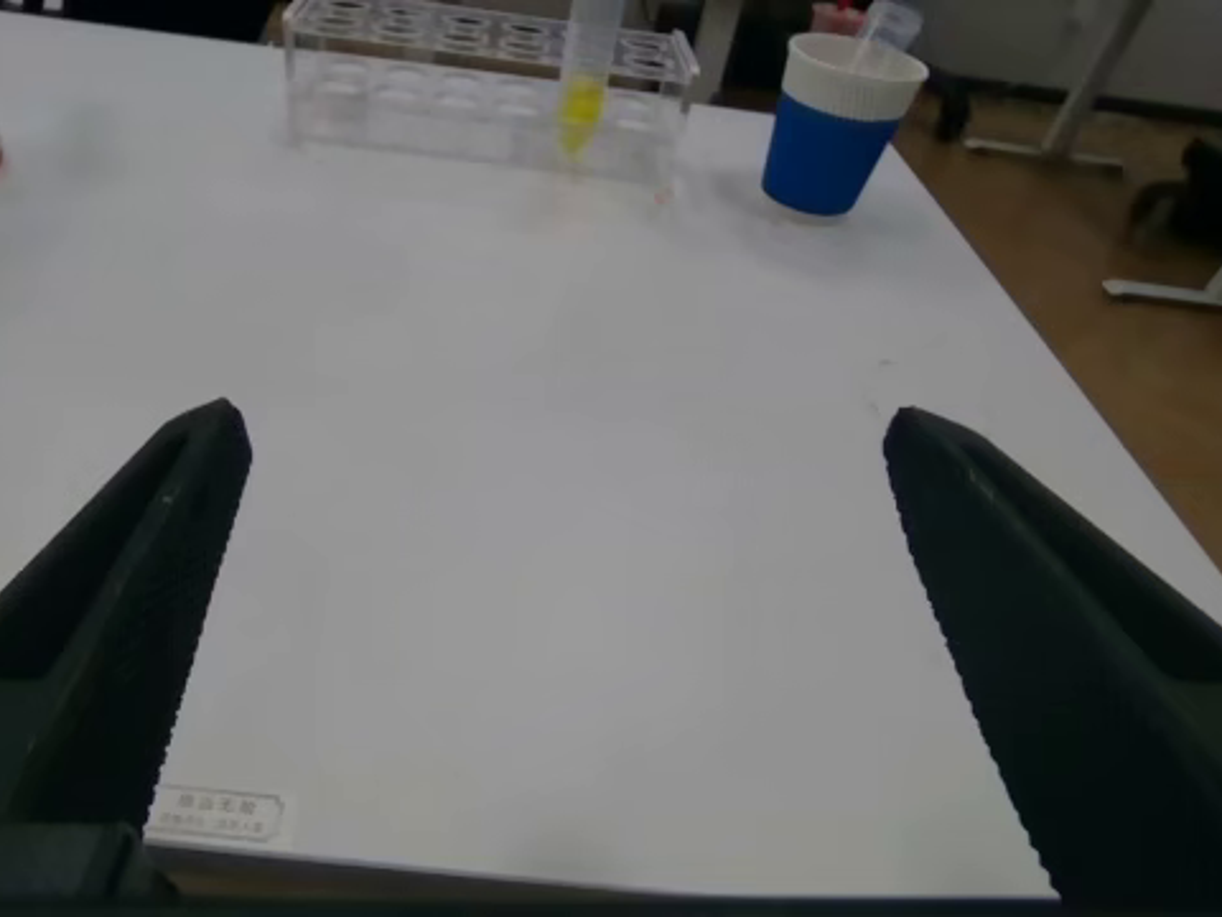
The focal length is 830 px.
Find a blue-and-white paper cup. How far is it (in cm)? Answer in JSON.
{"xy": [854, 80], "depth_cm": 43.8}
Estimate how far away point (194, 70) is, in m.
0.572
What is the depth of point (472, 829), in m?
0.222
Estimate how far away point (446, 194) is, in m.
0.481
